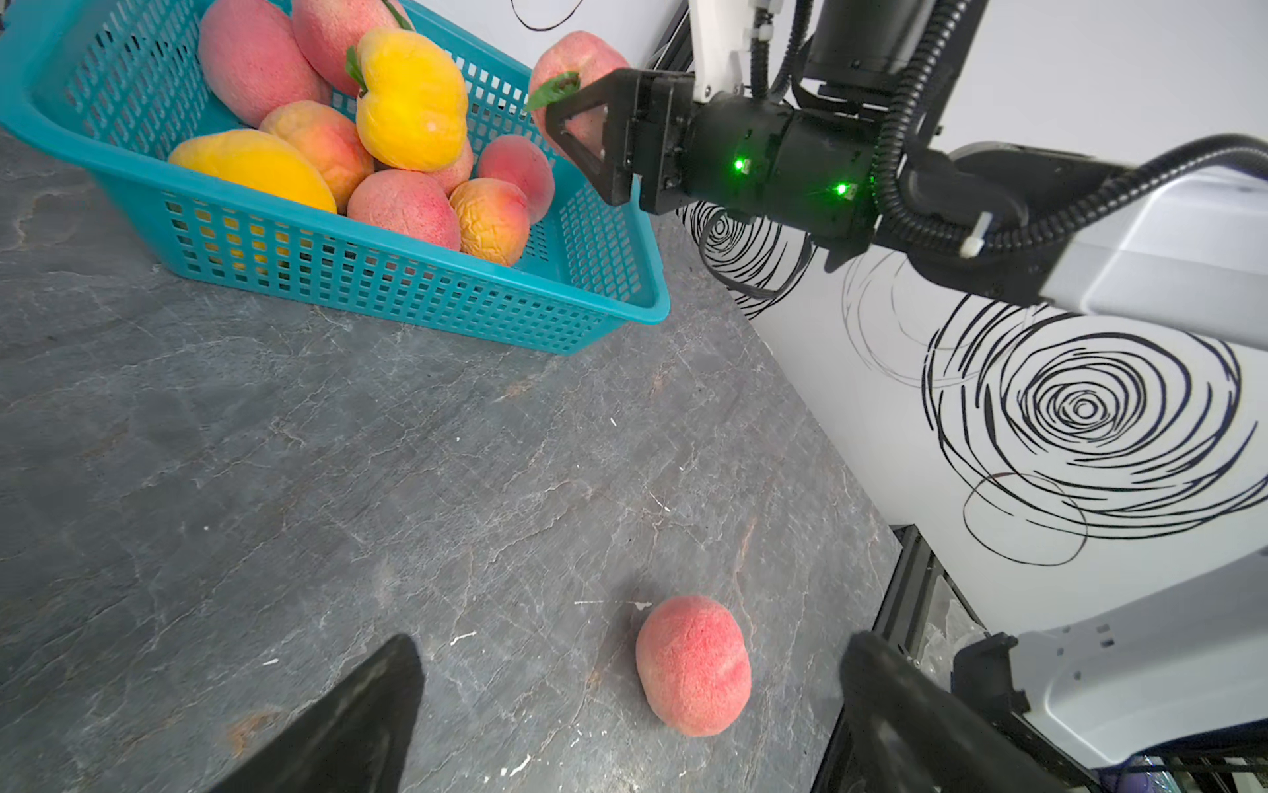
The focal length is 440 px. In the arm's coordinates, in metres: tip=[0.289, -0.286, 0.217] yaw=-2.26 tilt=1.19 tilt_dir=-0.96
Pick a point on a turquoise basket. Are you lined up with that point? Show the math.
Turquoise basket: pixel (412, 302)
Where the gripper would land, going straight down: (411, 714)
Error right in the picture ≈ -0.070 m
Error up in the picture ≈ 0.221 m
Picture right, in the arm's axes = (cos(yaw), sin(yaw)) = (cos(-2.26), sin(-2.26)) = (-0.636, -0.772)
Picture up, in the arm's axes = (-sin(yaw), cos(yaw)) = (0.772, -0.636)
Move = error right × picture right + error up × picture up = -0.070 × (-0.636, -0.772) + 0.221 × (0.772, -0.636) = (0.215, -0.087) m
Target = tip + move = (0.289, -0.286) + (0.215, -0.087) = (0.504, -0.373) m
Length of the move = √(0.215² + (-0.087)²) = 0.232 m
Lined up (within 0.02 m)? 0.232 ≥ 0.02, so no
